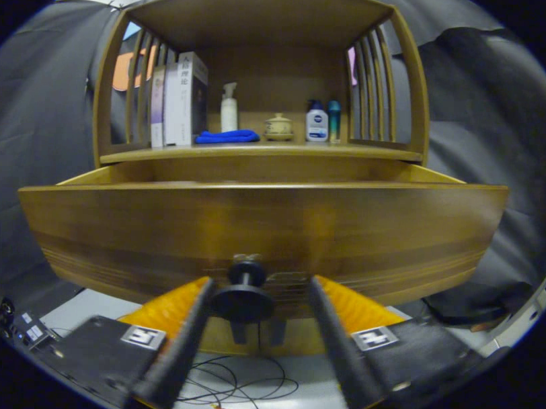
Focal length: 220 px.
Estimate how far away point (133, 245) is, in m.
0.138
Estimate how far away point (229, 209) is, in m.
0.128
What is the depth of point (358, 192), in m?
0.125
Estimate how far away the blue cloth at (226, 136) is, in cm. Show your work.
Physical size ≈ 14.3 cm
Endpoints: (195, 138), (258, 135)
Size in the image = √((258 − 195)² + (138 − 135)²) = 63 px
Distance = focal length × physical size / size in the image = 220 × 14.3 / 63 = 49.9 cm
